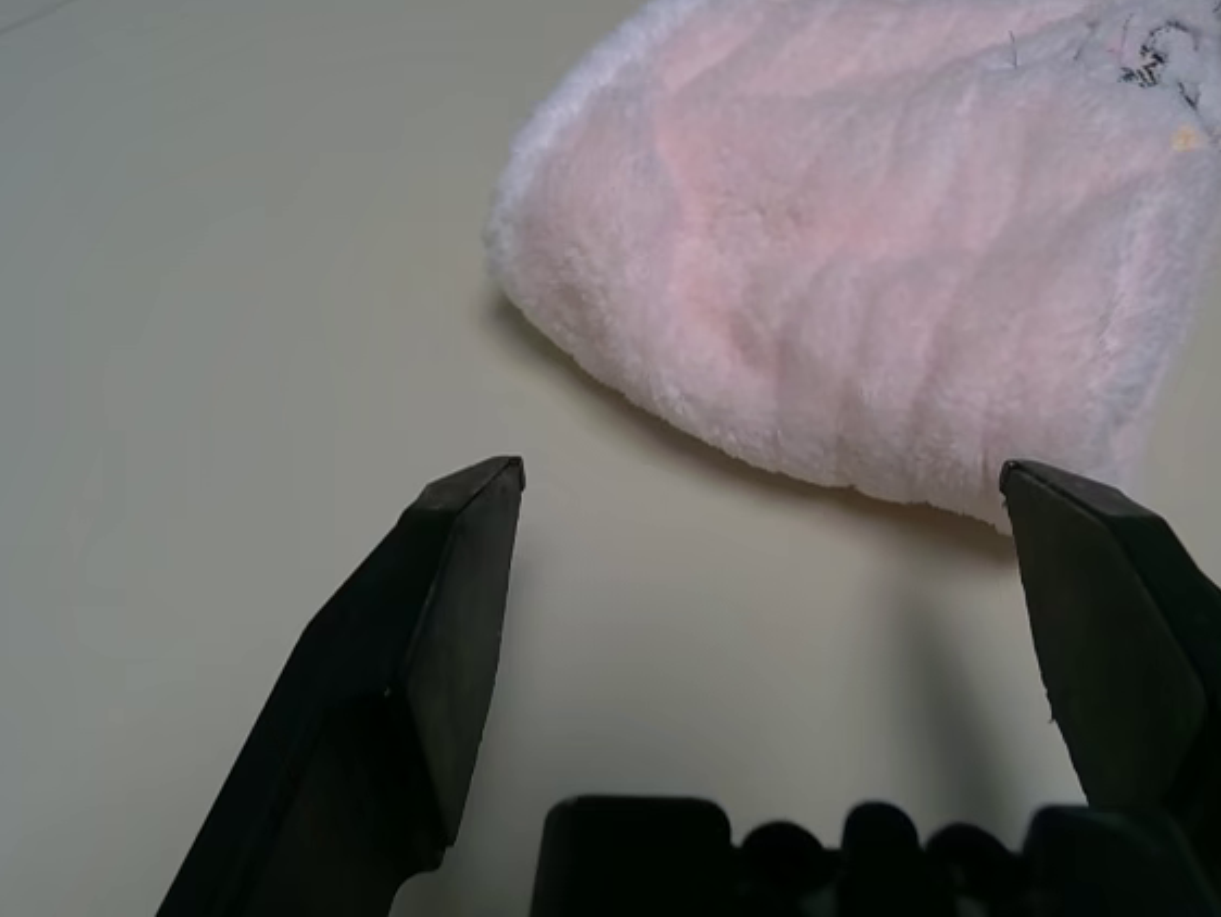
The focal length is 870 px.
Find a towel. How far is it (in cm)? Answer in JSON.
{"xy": [900, 274], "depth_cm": 15.7}
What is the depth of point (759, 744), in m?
0.143
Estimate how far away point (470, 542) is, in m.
0.101
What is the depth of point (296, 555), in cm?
16.7
